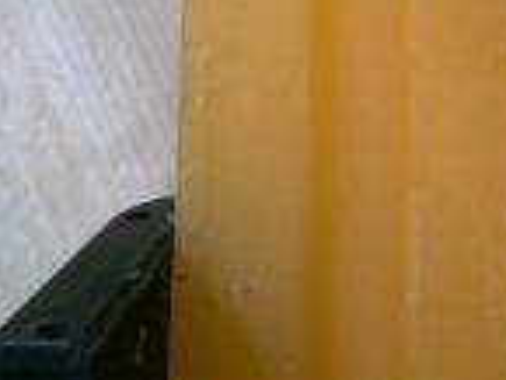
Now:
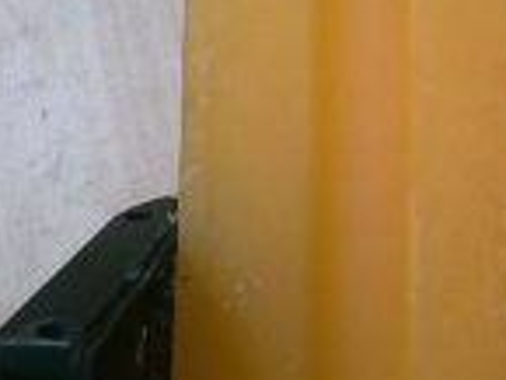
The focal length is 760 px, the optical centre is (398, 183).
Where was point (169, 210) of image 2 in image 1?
on the gripper
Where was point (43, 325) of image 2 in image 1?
on the gripper
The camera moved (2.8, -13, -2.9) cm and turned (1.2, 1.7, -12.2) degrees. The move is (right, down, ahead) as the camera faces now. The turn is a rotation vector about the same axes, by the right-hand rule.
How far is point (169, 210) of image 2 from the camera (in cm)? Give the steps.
Same point in image 1: it moves with the camera, so can't triangulate
Estimated depth ≈ 9.2 cm
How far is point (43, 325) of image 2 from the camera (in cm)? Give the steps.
Same point in image 1: it moves with the camera, so can't triangulate
Estimated depth ≈ 6.7 cm
